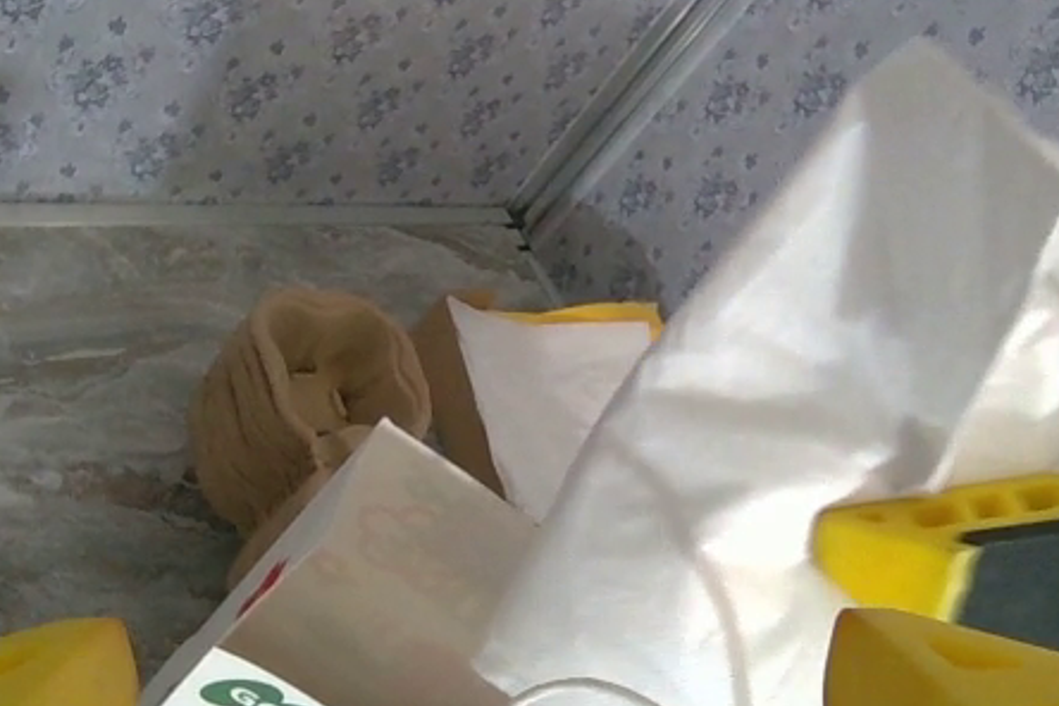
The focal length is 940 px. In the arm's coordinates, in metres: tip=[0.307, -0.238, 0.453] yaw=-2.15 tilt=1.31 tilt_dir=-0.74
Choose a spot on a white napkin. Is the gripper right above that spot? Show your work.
White napkin: pixel (924, 323)
Going straight down, the gripper lands: below the picture
Gap right in the picture ≈ 0.122 m
Gap up in the picture ≈ 0.115 m
Picture right, in the arm's axes = (cos(yaw), sin(yaw)) = (cos(-2.15), sin(-2.15)) = (-0.547, -0.837)
Picture up, in the arm's axes = (-sin(yaw), cos(yaw)) = (0.837, -0.547)
Move = gap right * picture right + gap up * picture up = 0.122 * (-0.547, -0.837) + 0.115 * (0.837, -0.547) = (0.030, -0.165) m
New position = tip + move = (0.307, -0.238) + (0.030, -0.165) = (0.337, -0.403) m
Length of the move = sqrt(0.030^2 + (-0.165)^2) = 0.168 m
Lined up (within 0.02 m)? 0.168 >= 0.02, so no
